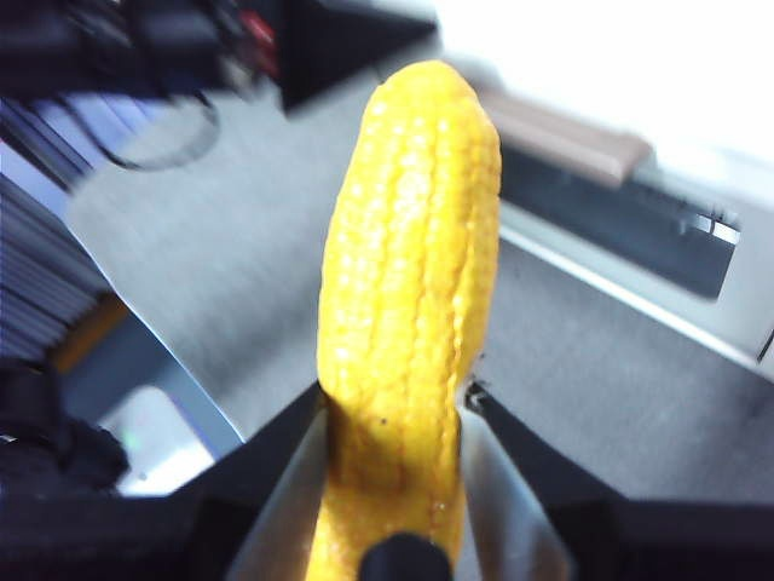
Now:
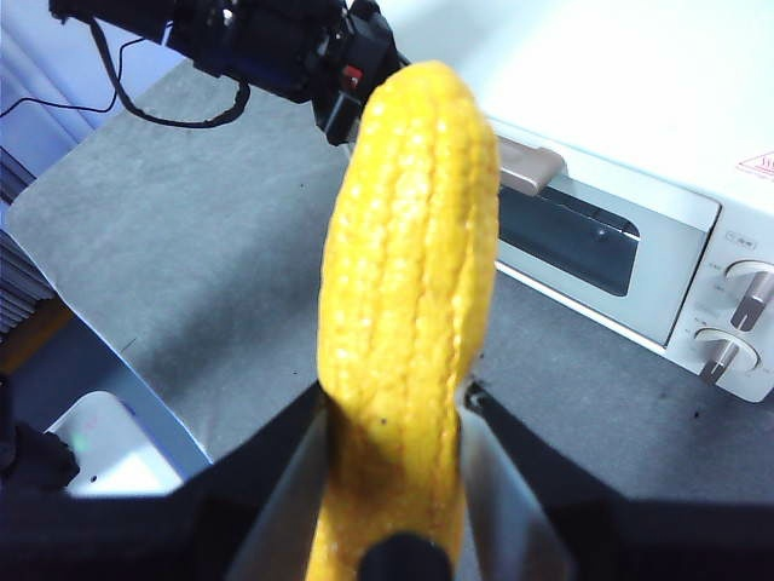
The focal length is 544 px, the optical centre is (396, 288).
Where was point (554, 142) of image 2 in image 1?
[641, 128]
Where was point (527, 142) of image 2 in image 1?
[610, 129]
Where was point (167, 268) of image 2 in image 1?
[219, 265]
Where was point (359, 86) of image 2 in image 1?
hidden
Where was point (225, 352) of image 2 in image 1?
[275, 352]
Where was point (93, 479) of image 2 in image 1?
[142, 478]
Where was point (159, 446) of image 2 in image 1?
[206, 444]
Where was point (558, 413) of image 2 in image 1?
[631, 429]
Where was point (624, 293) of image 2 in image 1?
[716, 296]
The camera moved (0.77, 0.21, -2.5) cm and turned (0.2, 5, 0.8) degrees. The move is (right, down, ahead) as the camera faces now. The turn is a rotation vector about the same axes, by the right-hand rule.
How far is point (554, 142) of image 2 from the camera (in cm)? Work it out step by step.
In image 1: (641, 128)
Lens distortion: small
Without the rotation = (641, 128) rotated by (-0.2, -5, -0.8) degrees = (584, 133)
Disparity in x = 584 - 554 = 30 px
Pixels from centre = 584 - 396 = 188 px
Depth = (focal length * move right - pixels from centre * move ahead) / disparity = (544 * 0.77 - 188 * (-2.5)) / 30 = (418.88 - (-470)) / 30 = 888.88 / 30 = 29.6 cm
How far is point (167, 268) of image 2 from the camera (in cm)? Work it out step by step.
In image 1: (219, 265)
Lens distortion: small
Without the rotation = (219, 265) rotated by (-0.2, -5, -0.8) degrees = (165, 269)
Disparity in x = 165 - 167 = -2 px, too small to triangulate
Depth: about 59.0 cm
